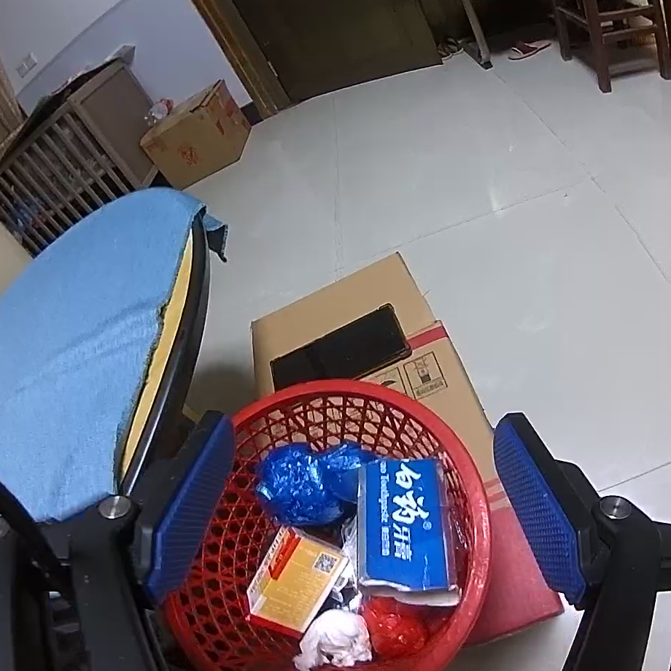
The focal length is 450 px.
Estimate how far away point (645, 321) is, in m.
0.835
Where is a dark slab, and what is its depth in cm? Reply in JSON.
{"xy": [339, 348], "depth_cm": 53.3}
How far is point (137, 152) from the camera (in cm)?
212.5
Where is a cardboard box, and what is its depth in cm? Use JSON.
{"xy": [354, 308], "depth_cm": 56.8}
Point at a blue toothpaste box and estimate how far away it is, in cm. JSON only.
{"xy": [405, 526], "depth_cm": 24.7}
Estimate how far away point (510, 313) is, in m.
1.003
